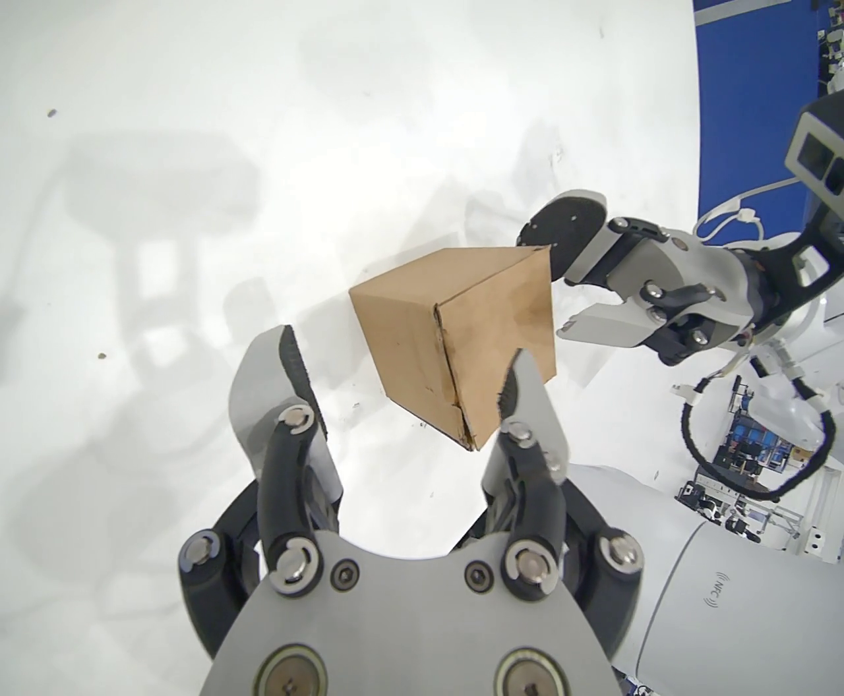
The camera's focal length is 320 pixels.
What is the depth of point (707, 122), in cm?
47.1
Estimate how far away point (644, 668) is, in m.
0.32
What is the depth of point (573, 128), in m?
0.27
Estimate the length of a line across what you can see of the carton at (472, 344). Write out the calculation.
Actual span: about 11.0 cm
Opposite edges: (380, 379), (552, 314)
Apparent span = sqrt((552 - 380)^2 + (379 - 314)^2) = 184 px
